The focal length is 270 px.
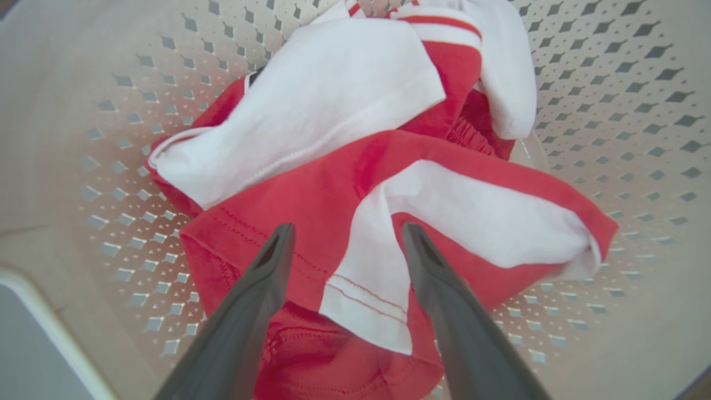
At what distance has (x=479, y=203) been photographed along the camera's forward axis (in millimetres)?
111

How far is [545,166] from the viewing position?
0.202 meters

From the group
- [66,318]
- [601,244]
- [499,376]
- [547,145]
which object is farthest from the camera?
[547,145]

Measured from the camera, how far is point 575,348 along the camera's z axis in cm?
11.3

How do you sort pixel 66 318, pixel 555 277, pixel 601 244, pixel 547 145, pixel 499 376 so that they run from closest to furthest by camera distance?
1. pixel 499 376
2. pixel 66 318
3. pixel 601 244
4. pixel 555 277
5. pixel 547 145

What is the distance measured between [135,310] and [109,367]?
0.074 ft

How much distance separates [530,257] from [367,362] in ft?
0.278

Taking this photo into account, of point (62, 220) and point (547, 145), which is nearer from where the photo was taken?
point (62, 220)

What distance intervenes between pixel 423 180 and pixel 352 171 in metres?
0.029

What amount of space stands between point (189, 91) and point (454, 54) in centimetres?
12.5

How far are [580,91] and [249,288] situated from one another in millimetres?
205

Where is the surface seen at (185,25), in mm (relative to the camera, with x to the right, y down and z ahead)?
(-65, -64, 101)

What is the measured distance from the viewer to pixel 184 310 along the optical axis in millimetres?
122

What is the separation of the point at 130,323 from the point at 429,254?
0.369 feet

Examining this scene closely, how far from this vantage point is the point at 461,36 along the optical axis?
12.3 centimetres

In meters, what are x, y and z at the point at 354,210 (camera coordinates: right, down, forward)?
(0.000, 0.007, 0.105)

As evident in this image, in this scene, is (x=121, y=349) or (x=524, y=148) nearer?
(x=121, y=349)

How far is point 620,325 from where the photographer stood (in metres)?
0.108

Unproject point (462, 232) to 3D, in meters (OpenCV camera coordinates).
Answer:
(0.047, 0.018, 0.119)

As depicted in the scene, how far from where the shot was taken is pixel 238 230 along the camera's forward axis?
4.04 inches

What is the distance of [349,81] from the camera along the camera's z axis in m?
0.116

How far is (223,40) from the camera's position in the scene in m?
0.118

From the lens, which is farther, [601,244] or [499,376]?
[601,244]
